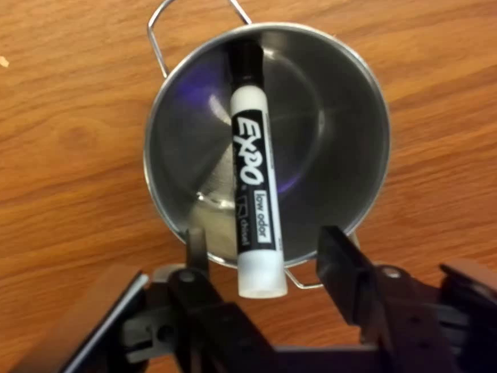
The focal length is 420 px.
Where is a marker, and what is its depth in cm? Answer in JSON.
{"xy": [261, 275], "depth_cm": 12.5}
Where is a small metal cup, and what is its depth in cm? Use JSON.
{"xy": [329, 111], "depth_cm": 19.8}
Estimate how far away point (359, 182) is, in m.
0.17
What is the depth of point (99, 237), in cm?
23.7
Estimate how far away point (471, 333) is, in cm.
10.5
